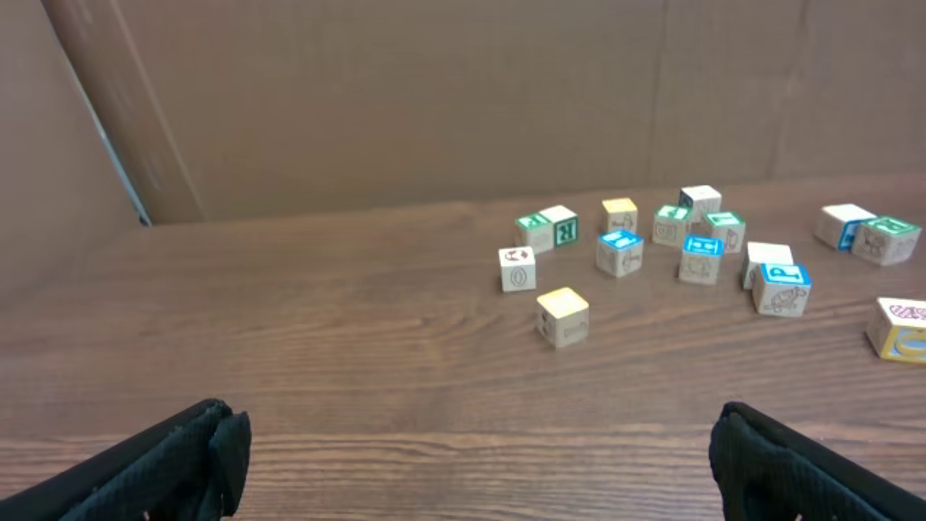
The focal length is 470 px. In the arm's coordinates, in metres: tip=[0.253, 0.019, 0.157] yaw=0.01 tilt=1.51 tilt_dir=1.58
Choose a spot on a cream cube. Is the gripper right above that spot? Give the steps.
Cream cube: pixel (560, 304)
Going straight down, the gripper lands: below the image
Gap right in the image ≈ 0.060 m
Gap up in the image ≈ 0.221 m
Image right, in the arm's axes = (cos(yaw), sin(yaw)) = (cos(0.01), sin(0.01)) = (1.000, 0.010)
Image up, in the arm's axes = (-sin(yaw), cos(yaw)) = (-0.010, 1.000)
Move = gap right · image right + gap up · image up = 0.060 · (1.000, 0.010) + 0.221 · (-0.010, 1.000) = (0.058, 0.222) m
New position = tip + move = (0.253, 0.019) + (0.058, 0.222) = (0.311, 0.241) m
Length of the move = √(0.058² + 0.222²) = 0.229 m
Lined up (within 0.02 m)? 0.229 ≥ 0.02, so no
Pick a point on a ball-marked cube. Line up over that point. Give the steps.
Ball-marked cube: pixel (783, 287)
Going straight down, the gripper lands: below the image
Gap right in the image ≈ 0.224 m
Gap up in the image ≈ 0.223 m
Image right, in the arm's axes = (cos(yaw), sin(yaw)) = (cos(0.01), sin(0.01)) = (1.000, 0.010)
Image up, in the arm's axes = (-sin(yaw), cos(yaw)) = (-0.010, 1.000)
Move = gap right · image right + gap up · image up = 0.224 · (1.000, 0.010) + 0.223 · (-0.010, 1.000) = (0.222, 0.225) m
New position = tip + move = (0.253, 0.019) + (0.222, 0.225) = (0.475, 0.244) m
Length of the move = √(0.222² + 0.225²) = 0.316 m
Lined up before the move (within 0.02 m)? 0.316 ≥ 0.02, so no
